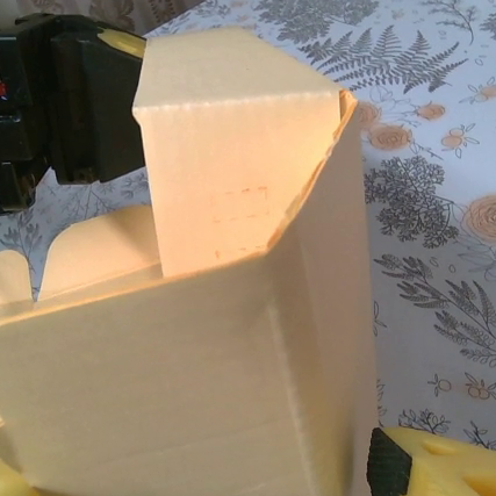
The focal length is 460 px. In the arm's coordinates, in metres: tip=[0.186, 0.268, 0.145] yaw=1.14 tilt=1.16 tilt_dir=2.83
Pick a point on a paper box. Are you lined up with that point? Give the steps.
Paper box: at (200, 395)
Spot straight below the gripper: (232, 451)
Error right in the picture ~ 0.006 m, after correcting for the viewing angle (in raw pixels, the point is left of the landing spot)
Error up in the picture ~ -0.007 m, after correcting for the viewing angle (in raw pixels, the point is above the landing spot)
Picture right, in the arm's axes = (cos(yaw), sin(yaw)) = (cos(1.14), sin(1.14)) = (0.418, 0.909)
Picture up, in the arm's axes = (-sin(yaw), cos(yaw)) = (-0.909, 0.418)
Move = error right * picture right + error up * picture up = 0.006 * (0.418, 0.909) + (-0.007) * (-0.909, 0.418) = (0.009, 0.003) m
New position = tip + move = (0.186, 0.268) + (0.009, 0.003) = (0.195, 0.271) m
Length of the move = sqrt(0.009**2 + 0.003**2) = 0.009 m
Lined up (within 0.02 m)? 0.009 < 0.02, so yes
